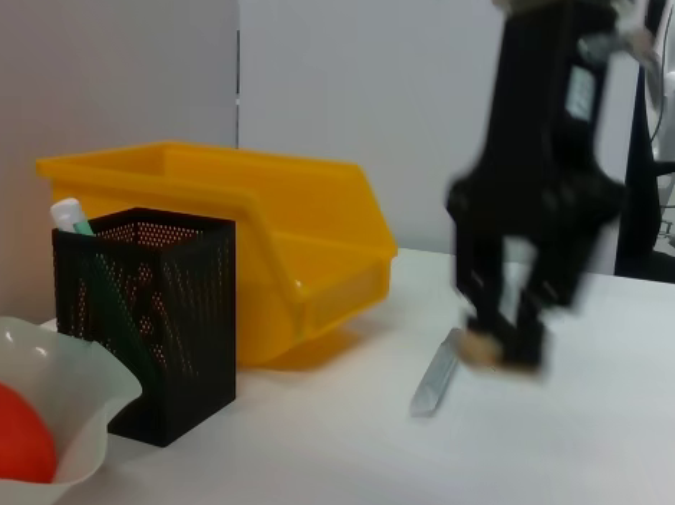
The spot at pixel column 570, row 320 lies at roughly 0.680 metres from the camera.
The spot at pixel column 227, row 438 sits 0.475 metres from the camera.
Looking through the camera, the spot at pixel column 141, row 39 is about 0.752 metres away.
